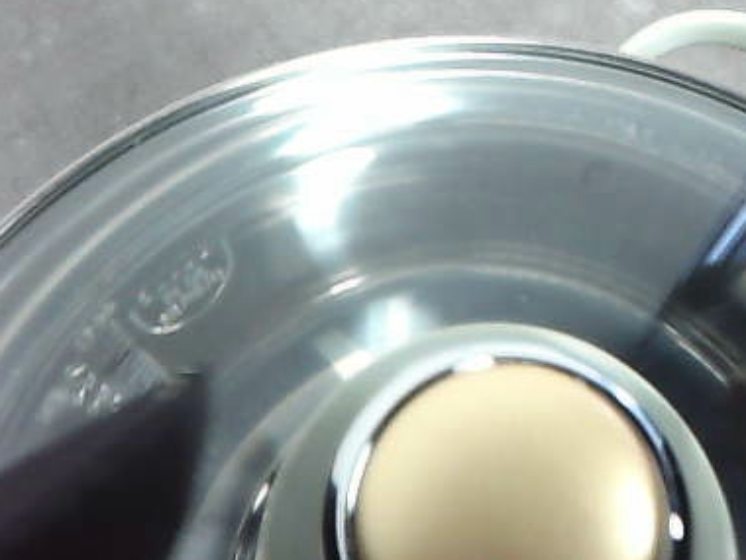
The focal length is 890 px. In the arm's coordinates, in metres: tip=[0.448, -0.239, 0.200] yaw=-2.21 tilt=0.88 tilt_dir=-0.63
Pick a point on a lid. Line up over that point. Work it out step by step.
Lid: pixel (627, 236)
Where the gripper would land: (473, 389)
Gap right in the picture ≈ 0.037 m
Gap up in the picture ≈ 0.060 m
Picture right, in the arm's axes = (cos(yaw), sin(yaw)) = (cos(-2.21), sin(-2.21)) = (-0.597, -0.803)
Picture up, in the arm's axes = (-sin(yaw), cos(yaw)) = (0.803, -0.597)
Move = gap right · picture right + gap up · picture up = 0.037 · (-0.597, -0.803) + 0.060 · (0.803, -0.597) = (0.026, -0.066) m
Goal = tip + move = (0.448, -0.239) + (0.026, -0.066) = (0.474, -0.305) m
Distance to move = √(0.026² + (-0.066)²) = 0.071 m
Lined up already (within 0.02 m)? 0.071 ≥ 0.02, so no
